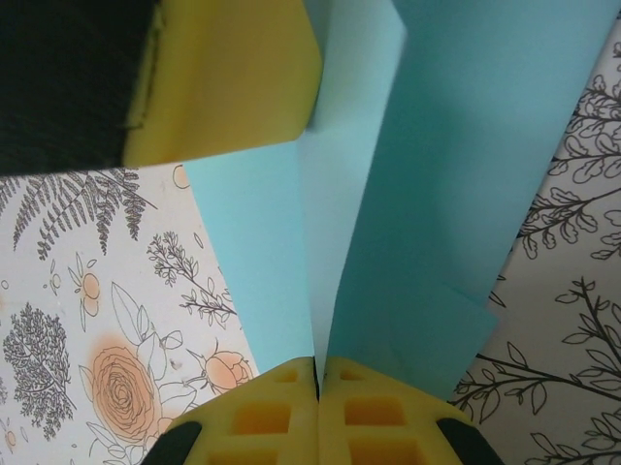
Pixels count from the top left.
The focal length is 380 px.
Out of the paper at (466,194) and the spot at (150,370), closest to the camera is the paper at (466,194).
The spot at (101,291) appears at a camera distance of 0.148 meters.
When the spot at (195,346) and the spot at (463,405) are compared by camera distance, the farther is the spot at (195,346).
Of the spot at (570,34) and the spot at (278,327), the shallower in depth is the spot at (570,34).
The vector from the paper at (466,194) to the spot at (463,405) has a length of 0.049 meters.
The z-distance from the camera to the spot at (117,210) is 0.139 meters.
